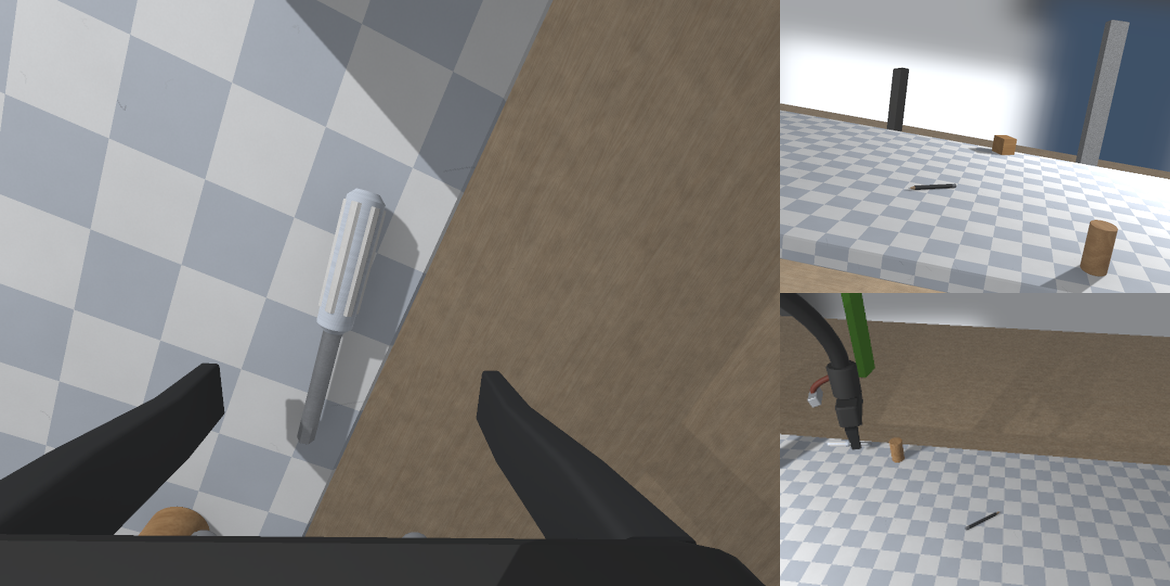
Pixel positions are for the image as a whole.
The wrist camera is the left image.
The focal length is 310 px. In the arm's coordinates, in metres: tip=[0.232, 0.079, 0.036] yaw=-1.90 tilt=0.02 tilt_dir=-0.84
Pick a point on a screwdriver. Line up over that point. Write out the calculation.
Screwdriver: pixel (341, 293)
Where the gripper would land: (355, 366)
Gap right in the image: about -0.005 m
Gap up in the image: about 0.040 m
Image right, in the arm's axes = (cos(yaw), sin(yaw)) = (cos(-1.90), sin(-1.90)) = (-0.323, -0.946)
Image up, in the arm's axes = (-sin(yaw), cos(yaw)) = (0.946, -0.323)
Move = gap right * image right + gap up * image up = -0.005 * (-0.323, -0.946) + 0.040 * (0.946, -0.323) = (0.039, -0.008) m
Goal = tip + move = (0.232, 0.079) + (0.039, -0.008) = (0.271, 0.071) m
Distance to move = sqrt(0.039^2 + (-0.008)^2) = 0.040 m
Lined up to begin with (within 0.02 m)? 0.040 >= 0.02, so no
